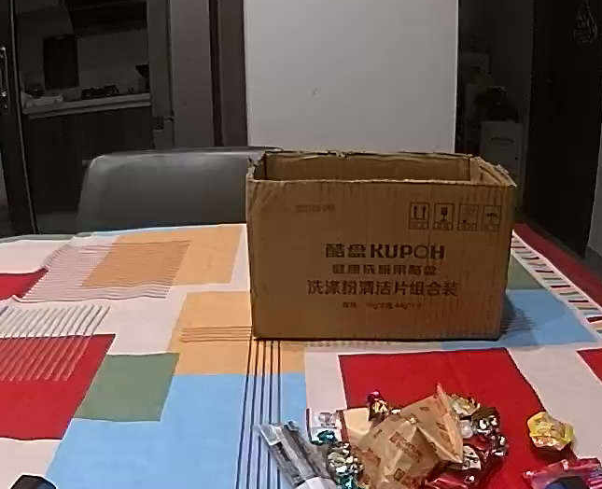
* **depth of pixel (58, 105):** 3.381 m
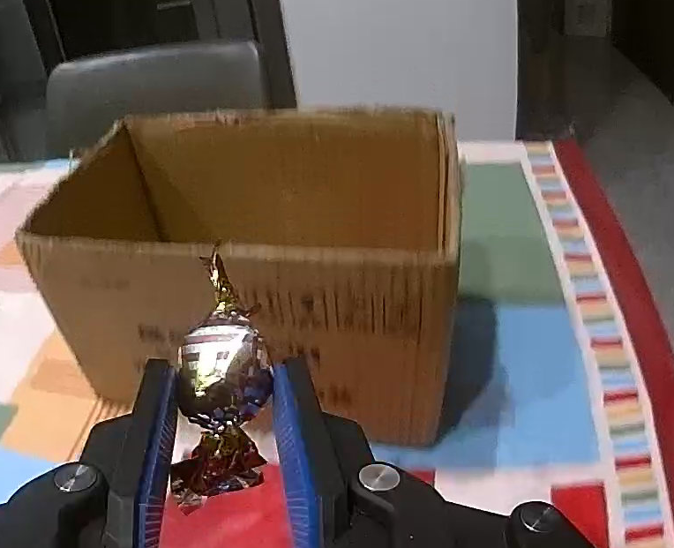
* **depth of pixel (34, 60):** 1.468 m
